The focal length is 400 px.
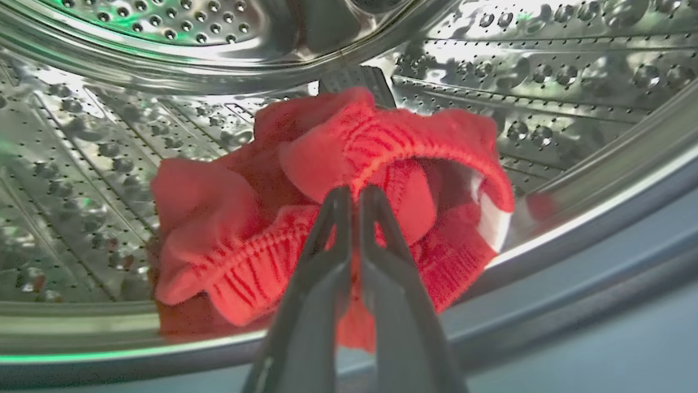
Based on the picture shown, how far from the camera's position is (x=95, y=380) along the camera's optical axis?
0.442 feet

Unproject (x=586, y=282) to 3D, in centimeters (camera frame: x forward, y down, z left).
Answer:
(13.2, 2.9, -8.0)

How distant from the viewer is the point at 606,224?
0.14 metres

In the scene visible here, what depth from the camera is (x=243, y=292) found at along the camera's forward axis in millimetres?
115

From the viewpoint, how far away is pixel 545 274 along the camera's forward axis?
13.8cm

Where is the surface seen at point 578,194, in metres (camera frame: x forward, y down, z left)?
(0.148, -0.001, -0.088)

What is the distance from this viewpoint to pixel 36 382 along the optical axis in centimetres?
12.6

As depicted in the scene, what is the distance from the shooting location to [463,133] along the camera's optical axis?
118 mm

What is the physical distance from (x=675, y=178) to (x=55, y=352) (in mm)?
212

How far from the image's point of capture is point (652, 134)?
0.14 m

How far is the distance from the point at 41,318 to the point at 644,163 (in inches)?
8.48

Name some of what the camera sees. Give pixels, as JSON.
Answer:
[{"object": "drum", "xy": [10, 152]}]

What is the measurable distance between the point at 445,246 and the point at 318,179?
5.3 centimetres

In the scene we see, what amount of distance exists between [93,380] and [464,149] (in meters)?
0.14

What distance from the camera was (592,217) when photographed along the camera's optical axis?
0.458 ft
